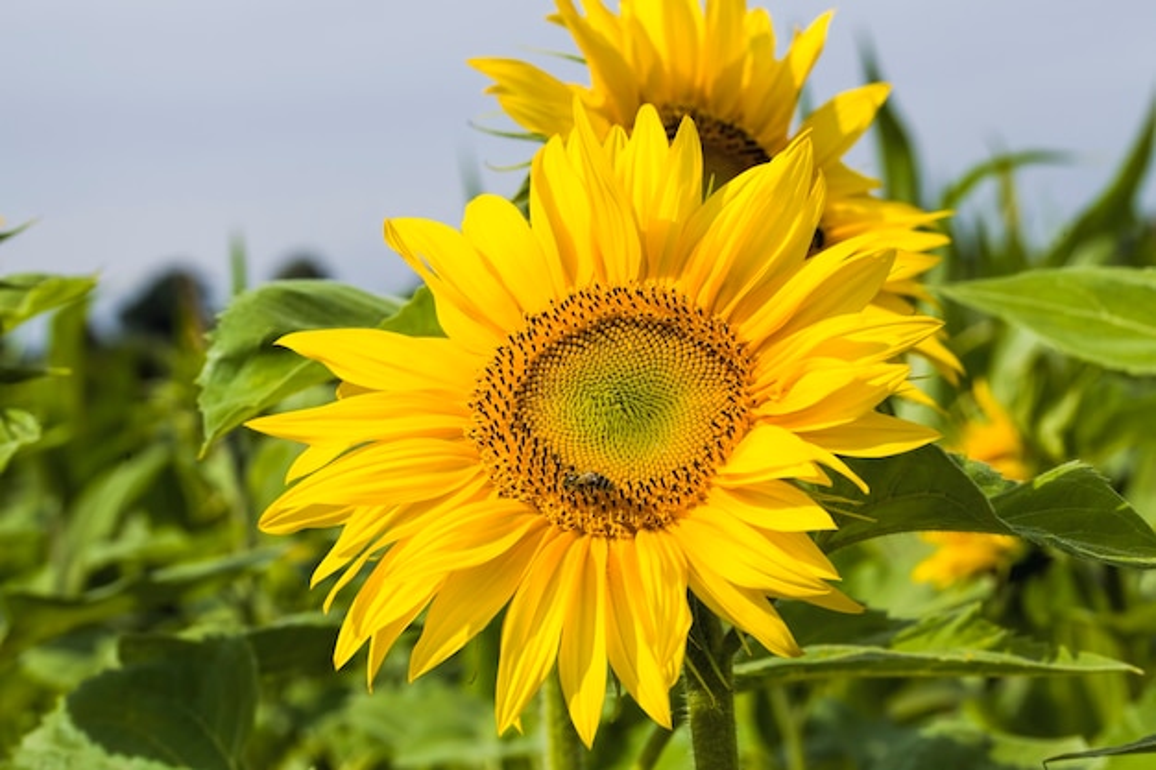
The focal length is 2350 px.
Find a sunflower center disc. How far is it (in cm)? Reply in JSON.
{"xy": [614, 409], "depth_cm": 65.7}
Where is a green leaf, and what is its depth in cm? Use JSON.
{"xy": [913, 649], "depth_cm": 73.0}
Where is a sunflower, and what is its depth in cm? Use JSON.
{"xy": [599, 418], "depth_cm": 66.0}
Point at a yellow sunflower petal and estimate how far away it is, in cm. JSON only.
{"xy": [370, 420], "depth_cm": 64.5}
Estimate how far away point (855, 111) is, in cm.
75.9
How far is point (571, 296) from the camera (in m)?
0.66
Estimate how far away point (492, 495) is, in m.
0.65
